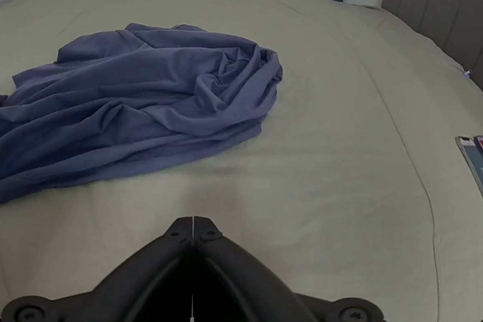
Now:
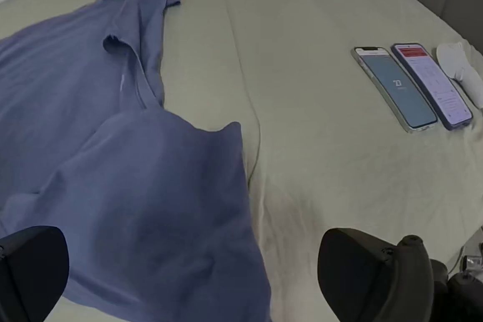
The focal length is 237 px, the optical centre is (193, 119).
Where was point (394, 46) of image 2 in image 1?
[476, 137]
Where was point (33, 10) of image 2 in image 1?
[136, 9]
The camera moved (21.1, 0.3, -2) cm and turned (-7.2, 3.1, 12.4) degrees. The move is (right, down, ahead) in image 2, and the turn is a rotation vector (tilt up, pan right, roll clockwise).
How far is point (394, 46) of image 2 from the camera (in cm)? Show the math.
In image 1: (476, 137)
Lens distortion: too large to triangulate
Depth by eye: about 27.0 cm
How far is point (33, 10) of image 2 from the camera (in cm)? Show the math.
In image 1: (136, 9)
Lens distortion: too large to triangulate
Depth by eye: about 51.8 cm
